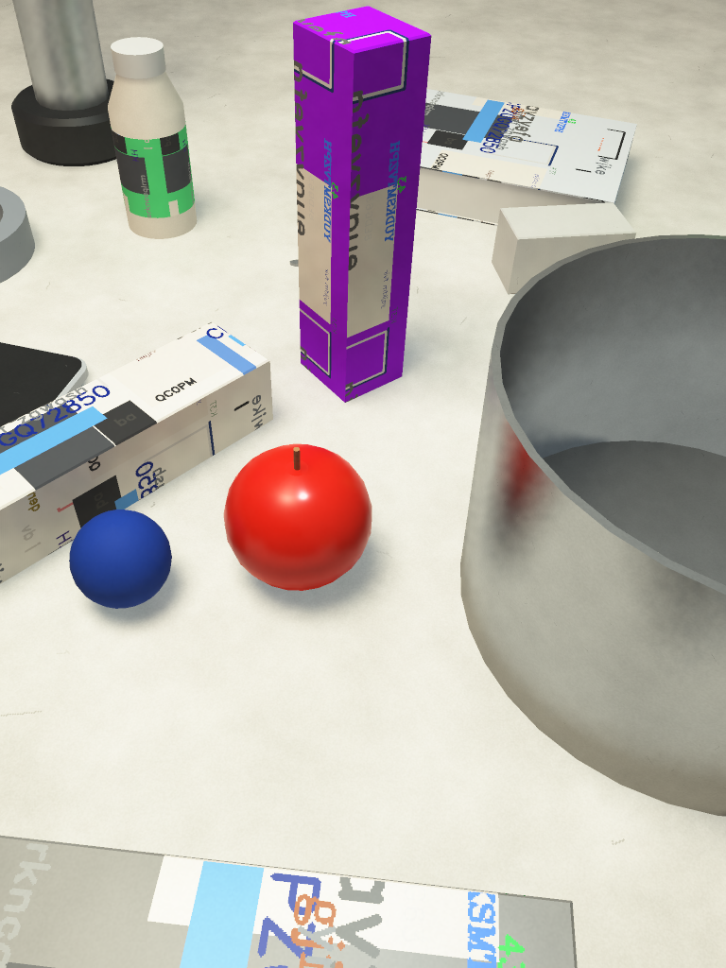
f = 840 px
What's the depth of the ball at (120, 559) in this frame? Give it in millimetres. Answer: 320 millimetres
From the camera, how far is the bottle at (150, 142)? Give it in millimetres. Answer: 507 millimetres
Could you work out the distance between the surface at (628, 294) and the box at (551, 237)? Give it in millimetres. Answer: 151 millimetres
